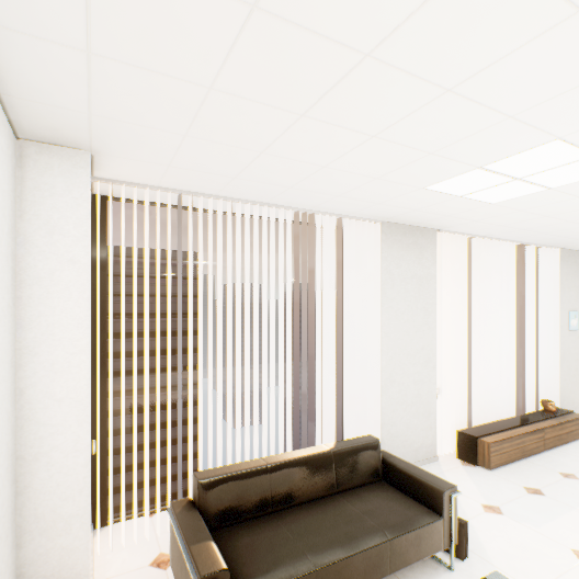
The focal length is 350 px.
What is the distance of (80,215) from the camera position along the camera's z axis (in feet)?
7.35

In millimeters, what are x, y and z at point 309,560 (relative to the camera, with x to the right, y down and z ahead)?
(121, 1655, 2053)

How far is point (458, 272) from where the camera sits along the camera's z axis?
8108 cm

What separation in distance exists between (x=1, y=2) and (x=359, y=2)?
47.1 inches

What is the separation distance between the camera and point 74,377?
2.16 m

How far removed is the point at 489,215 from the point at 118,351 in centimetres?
5810

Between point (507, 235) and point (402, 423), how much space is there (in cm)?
303

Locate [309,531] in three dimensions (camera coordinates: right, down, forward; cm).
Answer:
(14, 167, 233)

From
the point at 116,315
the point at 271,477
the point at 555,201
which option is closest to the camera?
the point at 271,477

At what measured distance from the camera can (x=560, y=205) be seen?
3.68m

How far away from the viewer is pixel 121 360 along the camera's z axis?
53333 millimetres

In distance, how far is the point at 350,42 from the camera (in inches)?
55.8

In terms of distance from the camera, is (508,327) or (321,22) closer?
(321,22)

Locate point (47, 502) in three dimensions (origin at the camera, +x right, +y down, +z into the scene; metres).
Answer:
(-1.51, 1.33, 2.05)

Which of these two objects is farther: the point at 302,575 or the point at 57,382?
the point at 57,382

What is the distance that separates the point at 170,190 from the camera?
118 inches

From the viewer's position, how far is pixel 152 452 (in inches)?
2160

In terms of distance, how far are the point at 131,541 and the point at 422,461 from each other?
11.2 ft

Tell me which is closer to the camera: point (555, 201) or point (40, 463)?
point (40, 463)

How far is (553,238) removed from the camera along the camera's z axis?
5.38 meters

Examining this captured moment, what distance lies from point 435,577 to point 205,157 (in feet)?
11.3

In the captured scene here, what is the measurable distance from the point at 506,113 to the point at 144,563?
384cm

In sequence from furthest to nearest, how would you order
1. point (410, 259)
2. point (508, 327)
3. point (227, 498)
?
point (508, 327)
point (410, 259)
point (227, 498)
